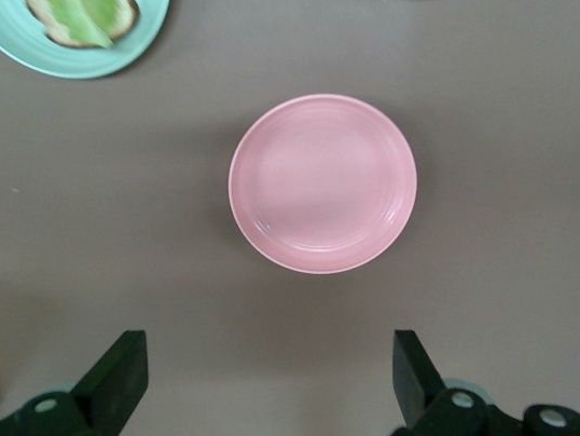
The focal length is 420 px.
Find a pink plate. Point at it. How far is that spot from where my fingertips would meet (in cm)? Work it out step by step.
Where the fingertips would meet: at (271, 339), depth ≈ 16.4 cm
Pink plate: at (321, 184), depth ≈ 45.8 cm
Ahead = object depth - fingertip depth = 45.8 - 16.4 = 29.4 cm
Right of the fingertips ≈ 3.7 cm
Down from the fingertips ≈ -6.0 cm
Straight-line distance = √(ahead² + right² + down²) = √(29.4² + 3.7² + (-6.0)²) = 30.2 cm
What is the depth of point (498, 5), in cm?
41.1
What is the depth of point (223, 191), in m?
0.465
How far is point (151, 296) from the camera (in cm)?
50.1
